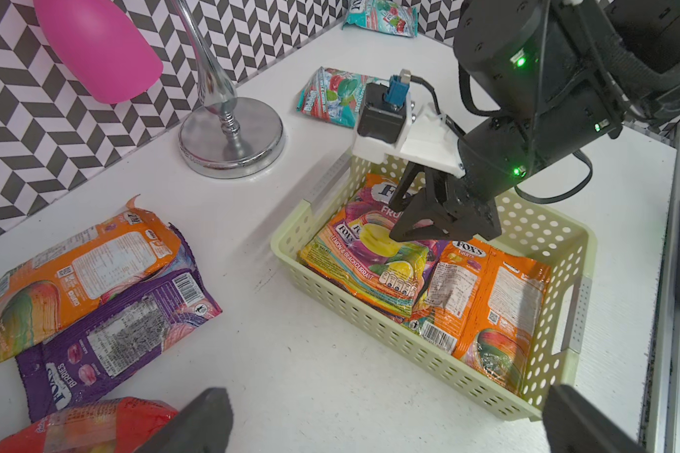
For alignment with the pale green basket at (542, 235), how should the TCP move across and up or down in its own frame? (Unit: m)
0.203 right; 0.118 down
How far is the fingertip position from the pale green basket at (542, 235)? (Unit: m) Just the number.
0.358
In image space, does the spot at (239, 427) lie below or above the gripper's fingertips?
Below.
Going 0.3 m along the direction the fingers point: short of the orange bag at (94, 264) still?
No.
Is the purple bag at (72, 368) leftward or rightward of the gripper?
left
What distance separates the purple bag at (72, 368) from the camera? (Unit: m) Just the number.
0.305
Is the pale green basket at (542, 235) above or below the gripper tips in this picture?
Above.
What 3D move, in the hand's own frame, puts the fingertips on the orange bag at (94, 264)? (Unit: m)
0.280 left; 0.114 down; 0.212 forward
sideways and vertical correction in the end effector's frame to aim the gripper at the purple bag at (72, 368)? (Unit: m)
0.276 left; 0.176 down
